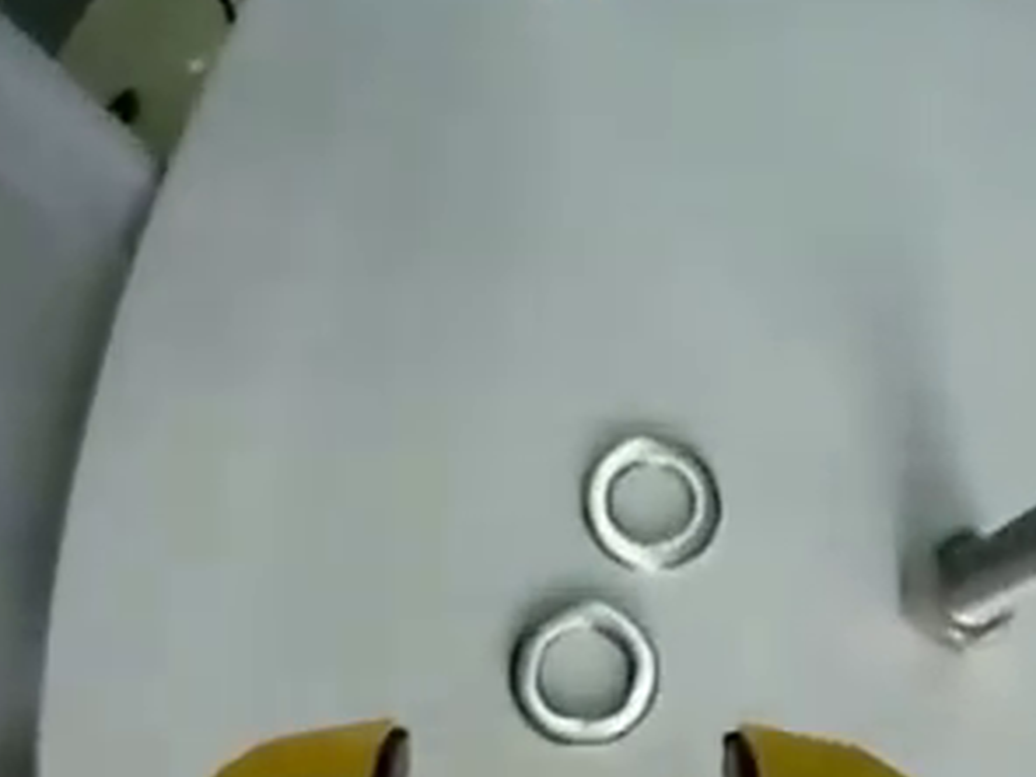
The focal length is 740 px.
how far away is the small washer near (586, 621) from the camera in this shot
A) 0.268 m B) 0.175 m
B
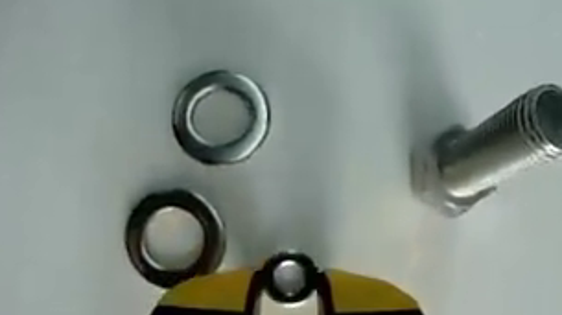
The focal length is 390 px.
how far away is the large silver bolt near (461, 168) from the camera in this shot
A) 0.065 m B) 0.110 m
B
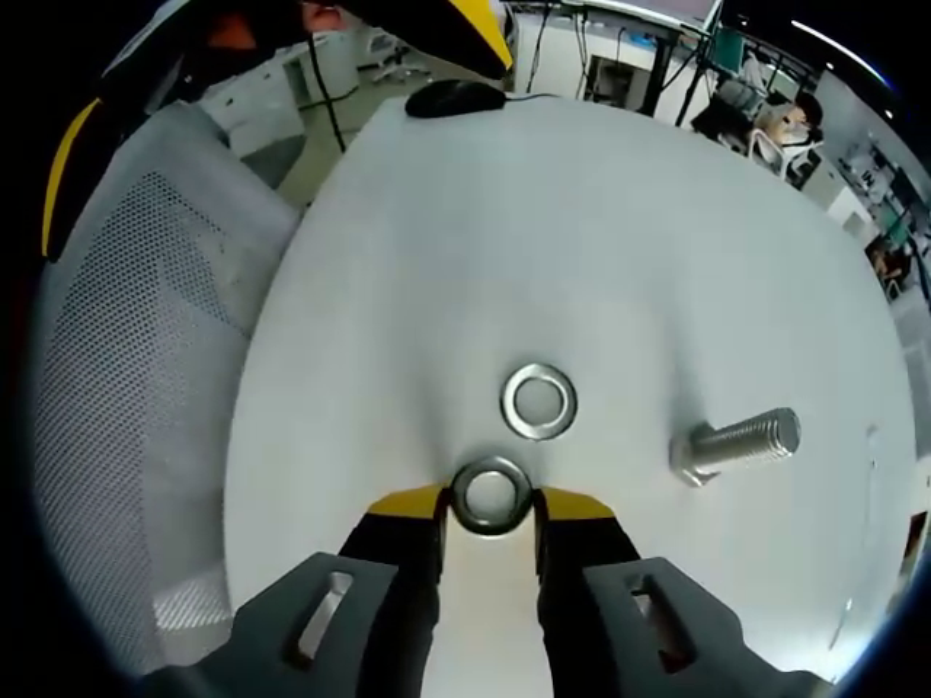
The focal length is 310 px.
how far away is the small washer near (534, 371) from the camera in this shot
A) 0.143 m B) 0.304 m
A
